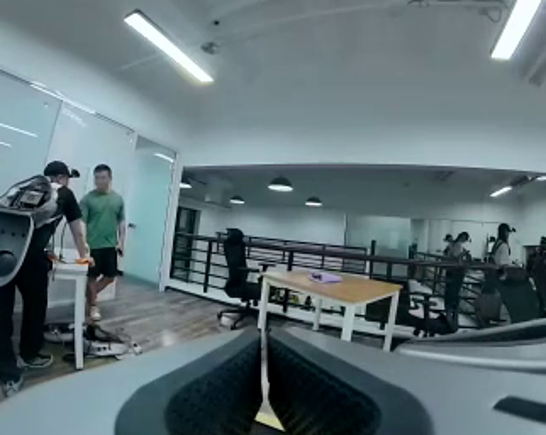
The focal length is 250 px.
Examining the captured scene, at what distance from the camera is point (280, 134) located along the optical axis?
12.170ft

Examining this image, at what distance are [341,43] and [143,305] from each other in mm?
4466

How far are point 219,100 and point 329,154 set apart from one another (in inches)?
87.13

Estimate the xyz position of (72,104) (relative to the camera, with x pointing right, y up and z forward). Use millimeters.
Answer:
(-2377, 1339, 2388)

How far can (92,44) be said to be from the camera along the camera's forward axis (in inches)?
95.73

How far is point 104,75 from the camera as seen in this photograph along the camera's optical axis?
2705mm

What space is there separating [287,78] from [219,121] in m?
1.334

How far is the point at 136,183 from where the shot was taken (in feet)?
13.304

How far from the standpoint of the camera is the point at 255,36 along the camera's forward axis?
2.844 m

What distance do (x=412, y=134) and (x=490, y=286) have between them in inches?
84.69

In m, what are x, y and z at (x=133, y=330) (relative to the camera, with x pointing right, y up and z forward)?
(-1.433, -1.189, 2.329)

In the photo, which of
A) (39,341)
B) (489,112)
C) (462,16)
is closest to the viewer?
(39,341)

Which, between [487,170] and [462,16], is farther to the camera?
[487,170]

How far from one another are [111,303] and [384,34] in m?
4.996

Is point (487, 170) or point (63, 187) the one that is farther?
point (487, 170)

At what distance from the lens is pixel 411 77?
307.0 cm

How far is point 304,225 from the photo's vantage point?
562.0cm

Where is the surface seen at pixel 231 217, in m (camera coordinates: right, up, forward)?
(-0.987, -0.002, 6.023)

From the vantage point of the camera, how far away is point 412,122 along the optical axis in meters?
3.047

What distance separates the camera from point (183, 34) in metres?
2.841

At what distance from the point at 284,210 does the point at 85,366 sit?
4.799m

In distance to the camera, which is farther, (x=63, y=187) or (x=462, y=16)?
(x=462, y=16)

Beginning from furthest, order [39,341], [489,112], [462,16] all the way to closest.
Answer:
[489,112] > [462,16] > [39,341]
